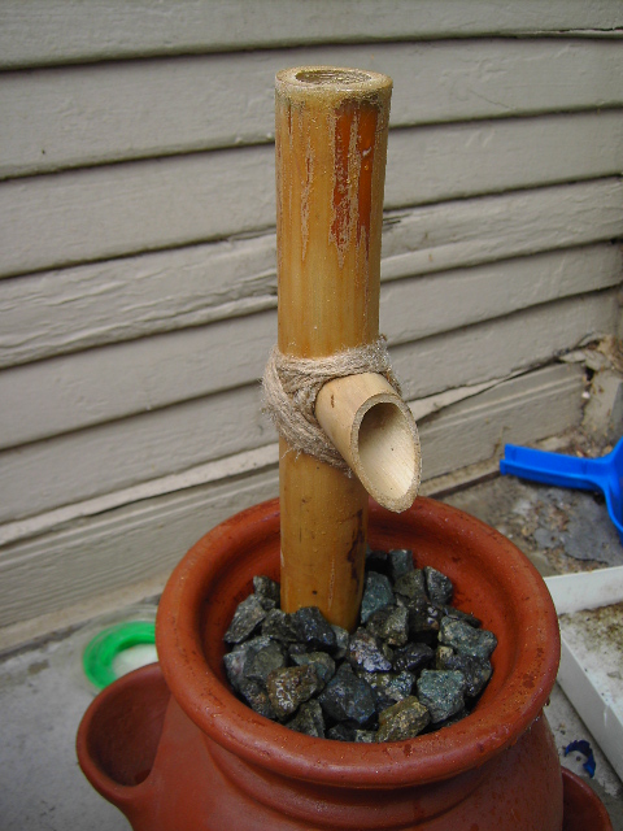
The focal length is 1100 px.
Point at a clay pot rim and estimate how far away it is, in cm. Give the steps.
Location: (339, 755)
Edge pixels: (160, 657), (553, 681)
Size in the image = √((553 − 160)² + (681 − 657)²) = 394 px
True size ≈ 22.0 cm
Depth = focal length × true size ÷ size in the image = 1100 × 22.0 ÷ 394 = 61.4 cm
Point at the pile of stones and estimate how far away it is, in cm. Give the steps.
Location: (367, 664)
Edge pixels: (225, 666), (492, 651)
Size in the image = √((492 − 225)² + (666 − 651)²) = 267 px
True size ≈ 17.0 cm
Depth = focal length × true size ÷ size in the image = 1100 × 17.0 ÷ 267 = 70.0 cm
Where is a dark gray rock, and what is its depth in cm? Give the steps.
Location: (291, 688)
Edge pixels: (271, 704), (313, 669)
Size in the image = √((313 − 271)² + (704 − 669)²) = 55 px
True size ≈ 3.3 cm
Depth = focal length × true size ÷ size in the image = 1100 × 3.3 ÷ 55 = 66.0 cm
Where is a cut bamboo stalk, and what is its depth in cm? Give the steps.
Location: (326, 304)
Edge pixels: (326, 616), (334, 70)
Size in the image = √((334 − 326)² + (616 − 70)²) = 546 px
True size ≈ 30.2 cm
Depth = focal length × true size ÷ size in the image = 1100 × 30.2 ÷ 546 = 60.8 cm
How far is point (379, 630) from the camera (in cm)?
72.5
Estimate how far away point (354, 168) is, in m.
0.587
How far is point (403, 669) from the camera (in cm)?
70.1
